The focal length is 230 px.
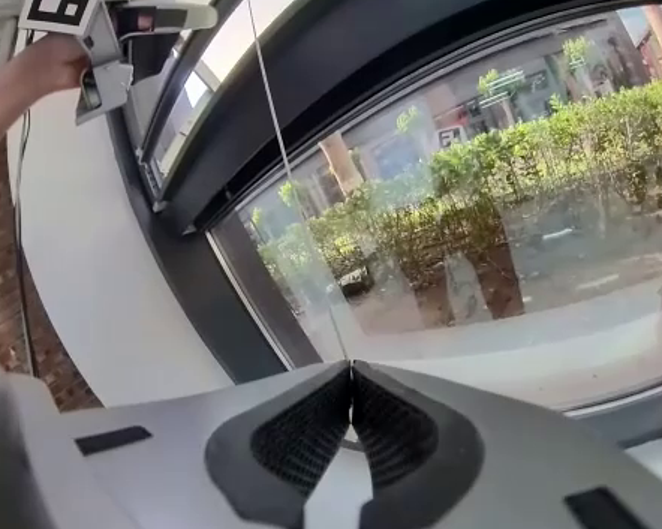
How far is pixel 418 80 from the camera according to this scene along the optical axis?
19.0cm

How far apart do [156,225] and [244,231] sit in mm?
191

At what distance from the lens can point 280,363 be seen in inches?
22.39

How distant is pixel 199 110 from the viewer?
1.631ft

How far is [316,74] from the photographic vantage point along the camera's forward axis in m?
0.16

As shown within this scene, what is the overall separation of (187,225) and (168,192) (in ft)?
0.23

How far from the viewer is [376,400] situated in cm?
8.5

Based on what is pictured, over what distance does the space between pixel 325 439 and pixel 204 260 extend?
1.613 ft

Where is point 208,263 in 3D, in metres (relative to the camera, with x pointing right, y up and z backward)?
(-0.276, 0.001, -0.488)

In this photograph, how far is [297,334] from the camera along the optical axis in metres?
0.61

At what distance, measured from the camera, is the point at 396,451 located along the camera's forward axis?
0.07 meters

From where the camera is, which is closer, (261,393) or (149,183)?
(261,393)

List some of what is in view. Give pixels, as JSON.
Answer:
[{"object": "fixed pane", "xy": [505, 209]}, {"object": "thin cord", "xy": [273, 119]}]

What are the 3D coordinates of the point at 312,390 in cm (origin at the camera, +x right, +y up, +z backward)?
(-0.8, -4.8, -8.2)

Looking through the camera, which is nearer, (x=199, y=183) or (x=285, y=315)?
(x=199, y=183)

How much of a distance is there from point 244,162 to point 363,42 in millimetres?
183

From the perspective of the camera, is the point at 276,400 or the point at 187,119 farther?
the point at 187,119

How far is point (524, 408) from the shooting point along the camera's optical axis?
0.05m
